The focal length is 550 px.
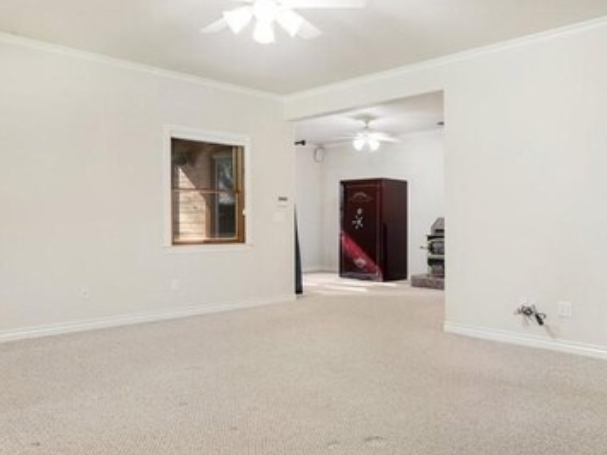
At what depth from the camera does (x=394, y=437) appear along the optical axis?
2.63 metres

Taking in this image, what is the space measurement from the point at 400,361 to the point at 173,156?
3.64m

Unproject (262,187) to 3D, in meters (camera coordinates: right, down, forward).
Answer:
(-0.47, -0.49, 7.02)

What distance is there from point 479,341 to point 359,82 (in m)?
3.06

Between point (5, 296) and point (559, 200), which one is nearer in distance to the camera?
point (559, 200)

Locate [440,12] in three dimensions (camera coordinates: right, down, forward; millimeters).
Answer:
(1013, -1576, 3979)

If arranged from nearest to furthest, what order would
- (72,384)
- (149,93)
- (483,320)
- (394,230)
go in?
(72,384) < (483,320) < (149,93) < (394,230)

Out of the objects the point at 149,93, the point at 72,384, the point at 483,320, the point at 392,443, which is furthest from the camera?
the point at 149,93

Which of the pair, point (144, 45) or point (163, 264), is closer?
point (144, 45)

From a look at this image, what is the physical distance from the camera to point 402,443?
254 cm

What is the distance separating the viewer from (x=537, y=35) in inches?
170

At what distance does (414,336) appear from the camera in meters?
4.91

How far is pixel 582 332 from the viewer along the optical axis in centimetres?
403

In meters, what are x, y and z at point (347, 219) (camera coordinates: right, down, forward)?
(0.85, -0.14, 10.13)

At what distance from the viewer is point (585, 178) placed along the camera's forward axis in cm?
402

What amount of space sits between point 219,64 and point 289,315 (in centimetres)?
272

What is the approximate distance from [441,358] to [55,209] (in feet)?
12.3

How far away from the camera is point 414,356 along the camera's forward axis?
4172mm

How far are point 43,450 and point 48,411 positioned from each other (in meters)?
0.60

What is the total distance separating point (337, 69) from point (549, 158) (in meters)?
2.40

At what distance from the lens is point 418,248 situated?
9.67m

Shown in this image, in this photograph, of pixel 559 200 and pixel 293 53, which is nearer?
pixel 559 200

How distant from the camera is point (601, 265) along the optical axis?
3.93 metres
